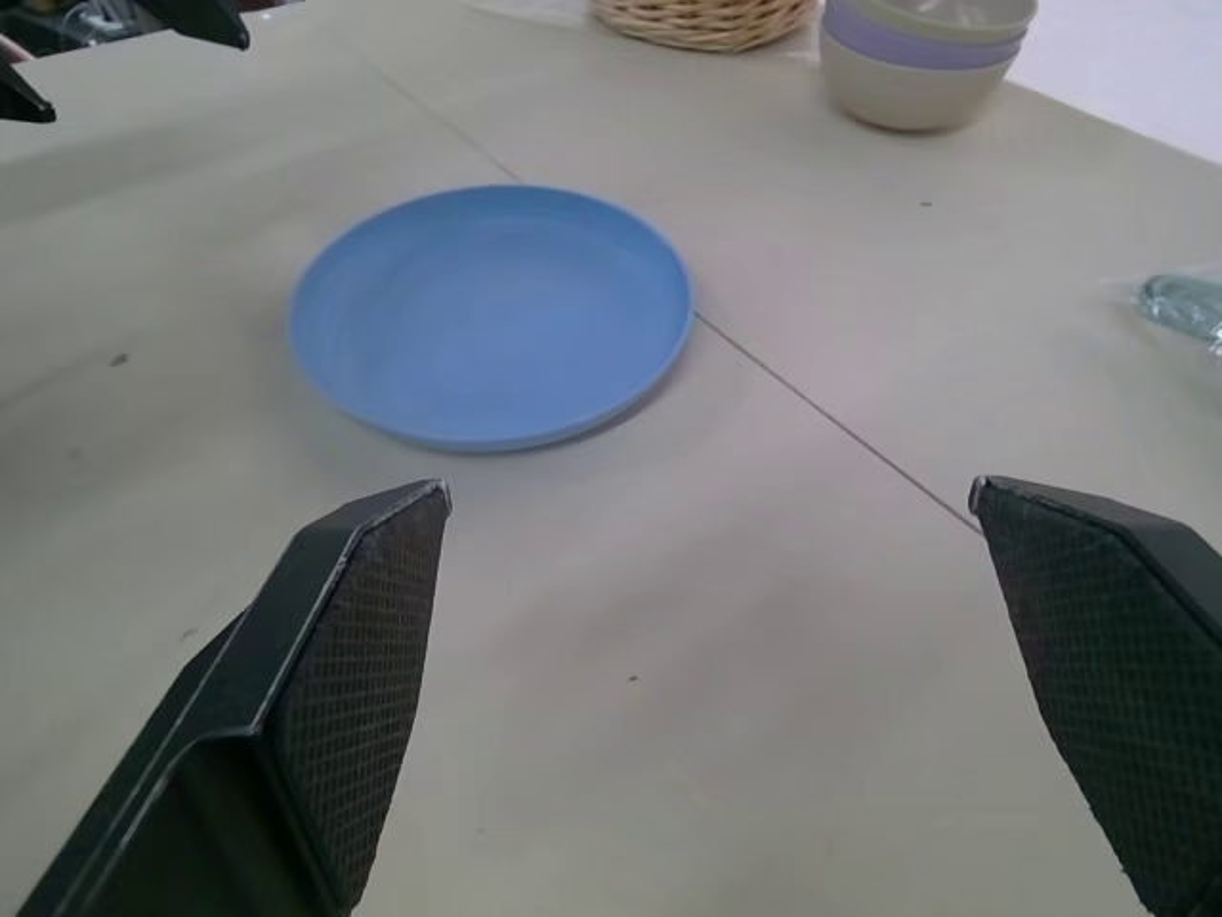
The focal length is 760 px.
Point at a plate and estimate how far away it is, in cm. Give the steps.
Location: (491, 314)
Edges: (289, 319), (692, 319)
Size in pixels = 692 - 289 = 403 px
Actual size: about 19.4 cm
Distance = focal length * actual size / size in pixels = 760 * 19.4 / 403 = 36.6 cm
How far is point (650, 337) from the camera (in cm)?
37.3
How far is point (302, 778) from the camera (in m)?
0.06
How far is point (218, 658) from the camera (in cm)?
6.3
